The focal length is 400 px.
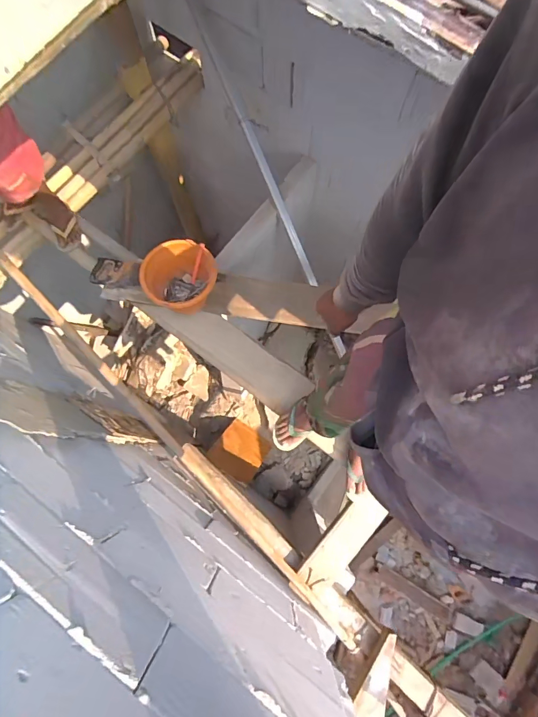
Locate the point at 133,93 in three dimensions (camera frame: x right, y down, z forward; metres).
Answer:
(-0.635, -1.239, 1.853)

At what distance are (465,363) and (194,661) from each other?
664 millimetres

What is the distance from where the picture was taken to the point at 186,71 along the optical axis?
1.869 metres

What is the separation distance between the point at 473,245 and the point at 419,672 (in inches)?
61.40

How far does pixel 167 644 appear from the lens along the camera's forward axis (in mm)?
619

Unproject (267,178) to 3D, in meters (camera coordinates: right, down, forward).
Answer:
(-0.006, -0.788, 1.731)

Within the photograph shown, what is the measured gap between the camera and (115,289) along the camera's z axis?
4.927 ft

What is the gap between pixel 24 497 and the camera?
70.7cm

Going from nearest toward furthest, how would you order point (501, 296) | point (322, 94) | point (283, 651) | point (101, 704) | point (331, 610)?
point (501, 296), point (101, 704), point (283, 651), point (331, 610), point (322, 94)

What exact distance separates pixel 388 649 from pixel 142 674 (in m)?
1.000

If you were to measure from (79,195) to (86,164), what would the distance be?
157 millimetres

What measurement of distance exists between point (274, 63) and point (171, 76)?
63.4cm

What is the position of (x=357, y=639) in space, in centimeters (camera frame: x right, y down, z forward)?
(29.0, 91.9, 129.8)

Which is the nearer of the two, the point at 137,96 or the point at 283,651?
the point at 283,651

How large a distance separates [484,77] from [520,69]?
1.40 inches

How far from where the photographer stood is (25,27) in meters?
0.462

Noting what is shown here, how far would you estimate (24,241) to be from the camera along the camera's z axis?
1719 mm

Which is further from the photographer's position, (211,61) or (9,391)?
(211,61)

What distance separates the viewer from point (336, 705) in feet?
2.735

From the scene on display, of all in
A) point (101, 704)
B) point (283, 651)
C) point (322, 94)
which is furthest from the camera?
point (322, 94)

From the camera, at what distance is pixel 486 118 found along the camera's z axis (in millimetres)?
227

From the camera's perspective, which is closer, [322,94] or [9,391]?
[9,391]

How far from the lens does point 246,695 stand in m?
0.647
